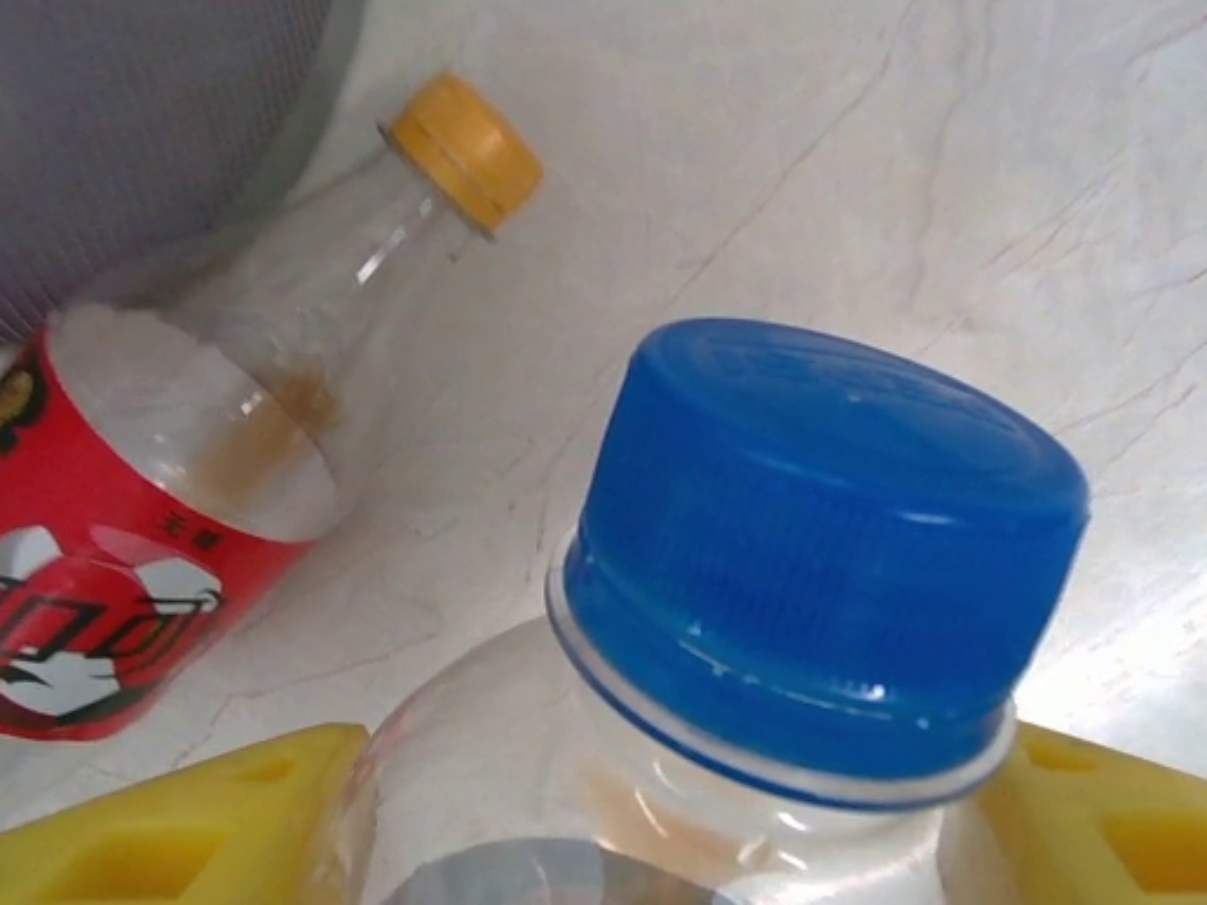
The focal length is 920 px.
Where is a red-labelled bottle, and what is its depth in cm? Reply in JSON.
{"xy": [167, 495], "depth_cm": 16.9}
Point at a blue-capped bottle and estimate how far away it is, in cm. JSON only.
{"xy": [821, 540], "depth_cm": 6.8}
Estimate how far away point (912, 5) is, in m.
0.21
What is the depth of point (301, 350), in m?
0.20
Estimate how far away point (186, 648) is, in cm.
19.1
